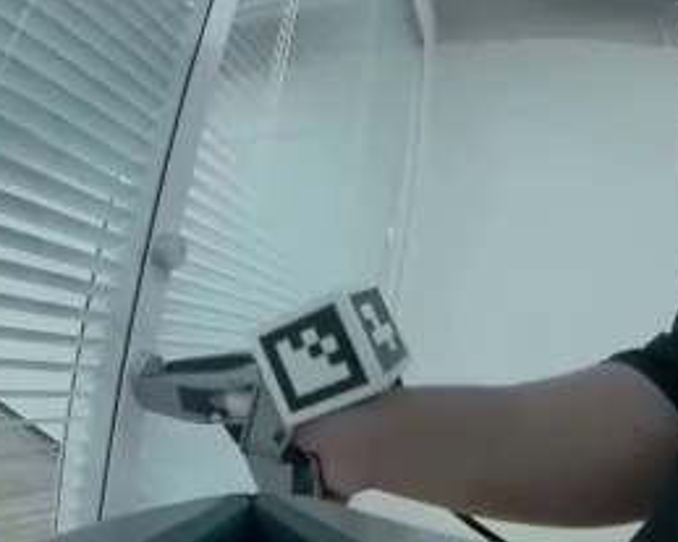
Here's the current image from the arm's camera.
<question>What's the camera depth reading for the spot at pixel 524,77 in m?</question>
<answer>1.32</answer>
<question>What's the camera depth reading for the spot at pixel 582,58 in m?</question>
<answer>1.30</answer>
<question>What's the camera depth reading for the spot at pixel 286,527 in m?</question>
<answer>0.08</answer>
